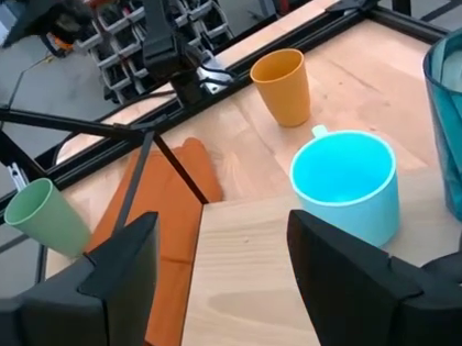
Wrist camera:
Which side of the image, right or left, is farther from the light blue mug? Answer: left
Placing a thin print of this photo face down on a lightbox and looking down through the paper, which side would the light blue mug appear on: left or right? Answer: left
